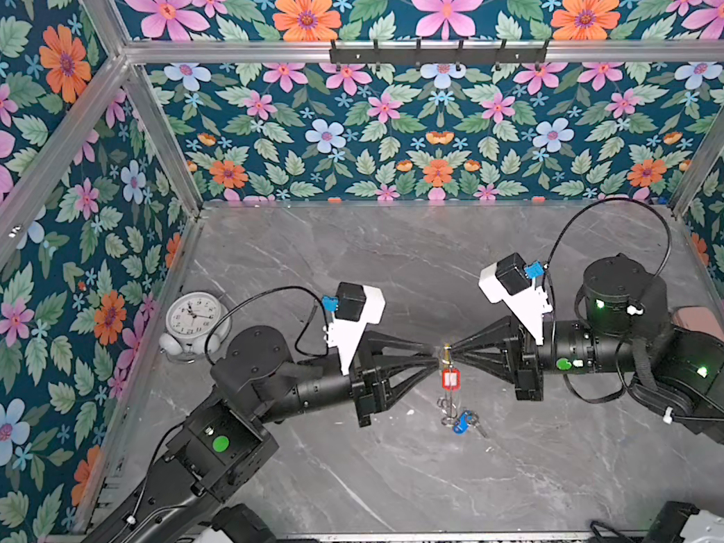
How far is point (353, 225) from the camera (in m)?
1.190
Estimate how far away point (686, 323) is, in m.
0.991
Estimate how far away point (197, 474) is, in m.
0.477
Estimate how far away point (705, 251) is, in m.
1.179
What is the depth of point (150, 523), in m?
0.455
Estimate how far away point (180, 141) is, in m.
1.134
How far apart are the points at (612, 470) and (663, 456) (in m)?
0.097
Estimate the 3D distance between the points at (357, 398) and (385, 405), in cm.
4.6
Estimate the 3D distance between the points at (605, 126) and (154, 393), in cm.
105.8
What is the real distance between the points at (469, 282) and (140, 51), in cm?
78.1
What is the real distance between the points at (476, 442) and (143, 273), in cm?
75.7
